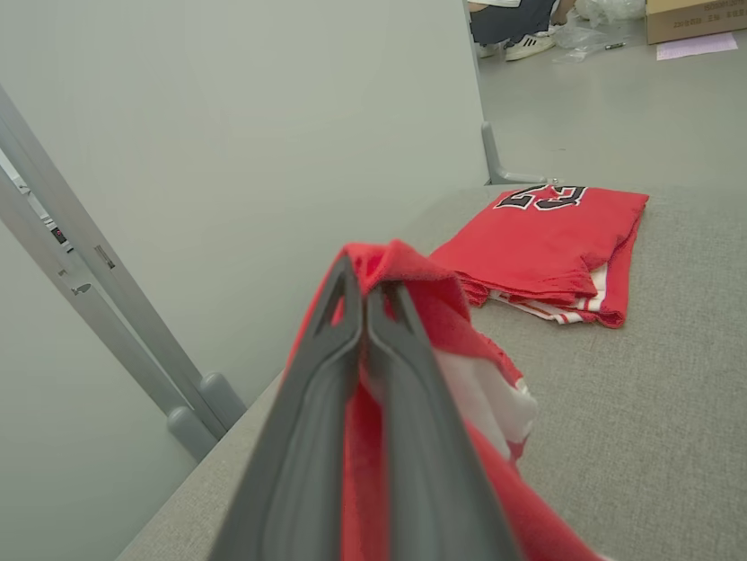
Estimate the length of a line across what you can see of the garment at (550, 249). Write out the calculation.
True span ~ 19.8 cm
Endpoints: (459, 232), (629, 264)
Span in pixels = sqrt((629 - 459)**2 + (264 - 232)**2) = 173 px
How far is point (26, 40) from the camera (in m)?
0.466
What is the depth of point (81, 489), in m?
0.549
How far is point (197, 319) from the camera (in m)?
0.655
